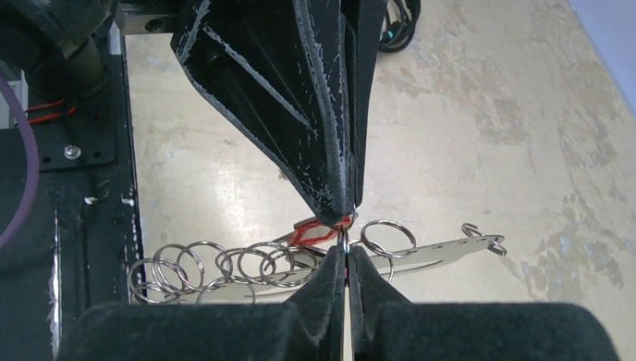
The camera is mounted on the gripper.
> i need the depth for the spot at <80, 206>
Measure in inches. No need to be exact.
15 in
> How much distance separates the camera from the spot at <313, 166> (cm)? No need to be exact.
14 cm
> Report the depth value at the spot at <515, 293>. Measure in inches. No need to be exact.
17 in
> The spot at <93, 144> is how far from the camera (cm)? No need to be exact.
40 cm
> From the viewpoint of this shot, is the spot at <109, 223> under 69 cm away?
yes
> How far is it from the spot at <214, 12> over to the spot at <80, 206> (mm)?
318 mm
